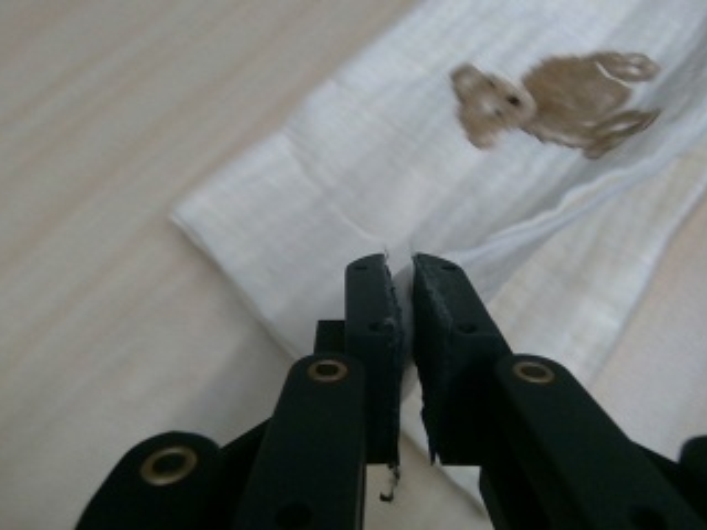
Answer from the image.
A string stretched from the point at (381, 380) to the point at (588, 65) would measure 19 centimetres.
Out of the point at (381, 380) and the point at (681, 179), the one further from the camera is the point at (681, 179).
Of the pair the point at (43, 458) and the point at (688, 115), the one farther out is the point at (688, 115).
From where the picture was taken, the point at (498, 126) is about 19 centimetres away.
From the lens, the point at (237, 162) is about 19 centimetres away.
Straight-line distance, the point at (43, 458) to the point at (688, 115): 26 centimetres.
